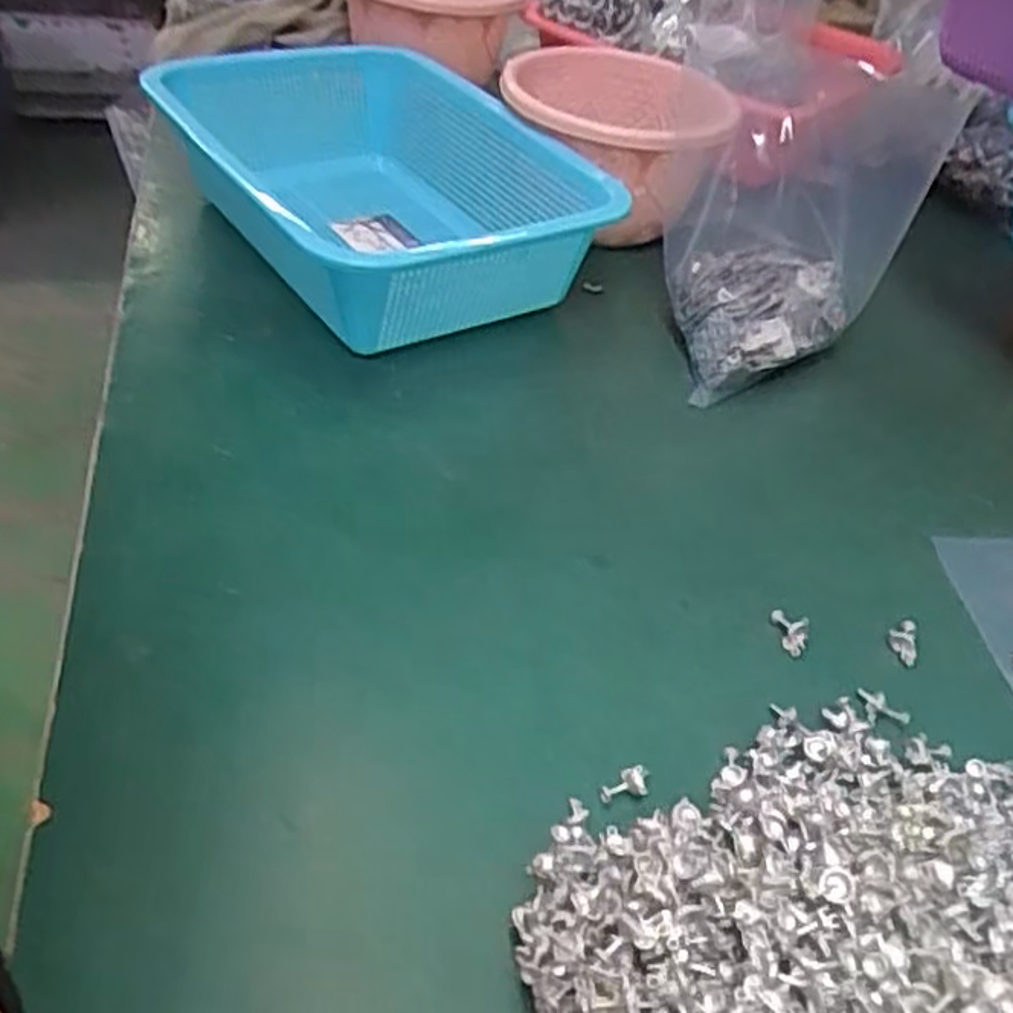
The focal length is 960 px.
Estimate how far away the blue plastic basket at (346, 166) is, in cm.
55.0
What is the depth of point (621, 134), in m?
0.558
